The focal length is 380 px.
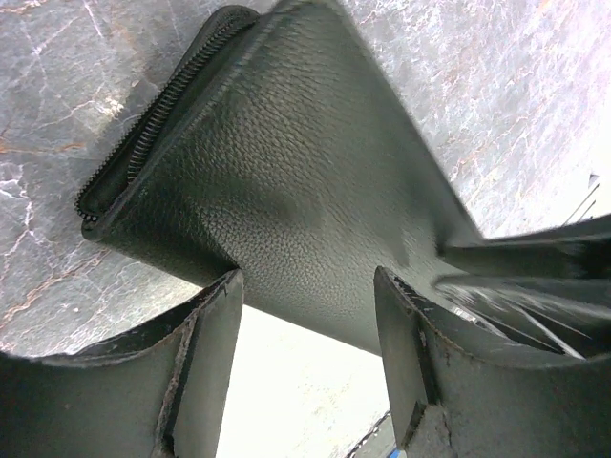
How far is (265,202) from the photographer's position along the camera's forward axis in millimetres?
156

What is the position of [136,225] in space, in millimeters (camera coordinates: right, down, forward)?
(-60, -2, 130)

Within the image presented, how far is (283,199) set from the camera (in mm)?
161

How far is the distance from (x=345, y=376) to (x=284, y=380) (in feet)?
0.194

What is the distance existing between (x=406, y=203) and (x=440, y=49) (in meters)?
0.102

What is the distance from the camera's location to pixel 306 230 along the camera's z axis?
17.3 centimetres

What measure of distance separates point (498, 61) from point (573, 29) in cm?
14.5

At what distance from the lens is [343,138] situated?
0.171 metres

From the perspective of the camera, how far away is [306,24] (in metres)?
0.148

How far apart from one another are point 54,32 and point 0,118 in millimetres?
29

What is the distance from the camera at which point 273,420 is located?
0.735ft

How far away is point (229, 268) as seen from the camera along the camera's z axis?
157 millimetres

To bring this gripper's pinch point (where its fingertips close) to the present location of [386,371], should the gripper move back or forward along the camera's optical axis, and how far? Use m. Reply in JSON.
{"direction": "back", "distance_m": 0.024}

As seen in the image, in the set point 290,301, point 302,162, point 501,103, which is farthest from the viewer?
point 501,103

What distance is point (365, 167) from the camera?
0.602 feet

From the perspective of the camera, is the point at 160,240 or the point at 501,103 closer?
the point at 160,240

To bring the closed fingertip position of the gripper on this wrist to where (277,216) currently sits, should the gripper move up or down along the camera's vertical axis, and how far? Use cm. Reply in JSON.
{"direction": "up", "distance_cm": 2.5}

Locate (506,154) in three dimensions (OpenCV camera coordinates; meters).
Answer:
(0.175, -0.068, 0.332)

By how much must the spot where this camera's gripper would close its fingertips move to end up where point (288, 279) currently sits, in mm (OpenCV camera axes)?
(-9, 4, 27)

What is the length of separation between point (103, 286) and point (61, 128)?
5.7cm

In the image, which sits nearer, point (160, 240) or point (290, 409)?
point (160, 240)

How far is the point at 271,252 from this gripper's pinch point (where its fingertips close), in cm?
2.4

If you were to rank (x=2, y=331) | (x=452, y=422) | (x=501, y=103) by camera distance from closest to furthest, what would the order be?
(x=452, y=422)
(x=2, y=331)
(x=501, y=103)

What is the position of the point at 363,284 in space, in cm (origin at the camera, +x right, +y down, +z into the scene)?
(2.9, 3.0, 20.8)

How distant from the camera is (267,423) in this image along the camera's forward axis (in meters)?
0.221
